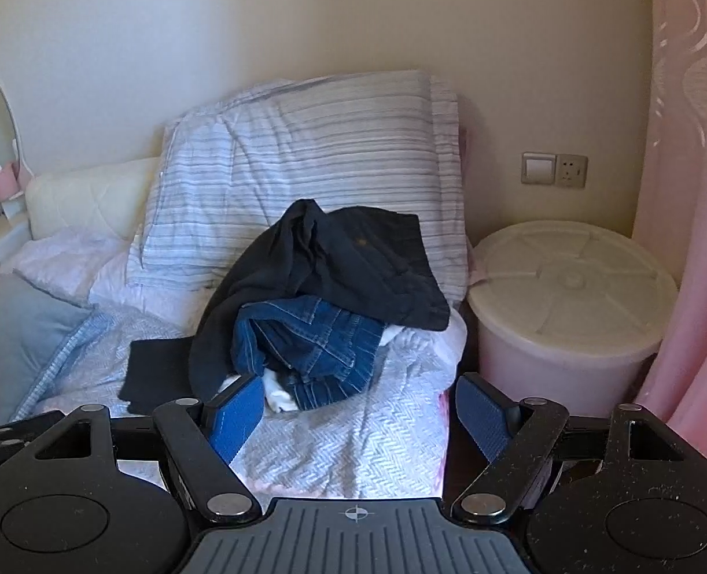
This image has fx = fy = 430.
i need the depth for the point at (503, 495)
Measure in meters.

Approx. 0.061 m

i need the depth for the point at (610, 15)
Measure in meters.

Approx. 0.684 m

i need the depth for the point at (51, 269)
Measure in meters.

Approx. 0.975 m

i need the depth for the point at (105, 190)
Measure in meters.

Approx. 1.158 m

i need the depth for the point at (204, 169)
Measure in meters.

Approx. 0.908 m

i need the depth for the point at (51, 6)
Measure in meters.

Approx. 0.930 m

